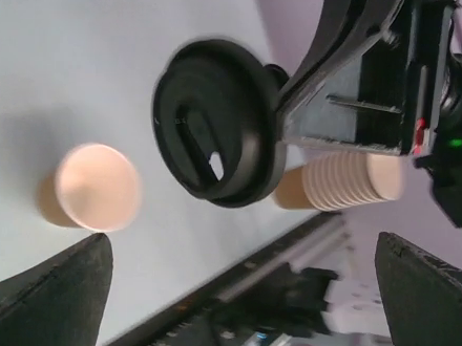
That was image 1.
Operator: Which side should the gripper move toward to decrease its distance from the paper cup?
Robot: Left
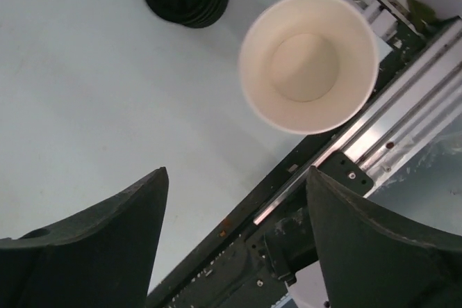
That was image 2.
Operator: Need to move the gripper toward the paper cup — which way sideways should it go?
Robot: Right
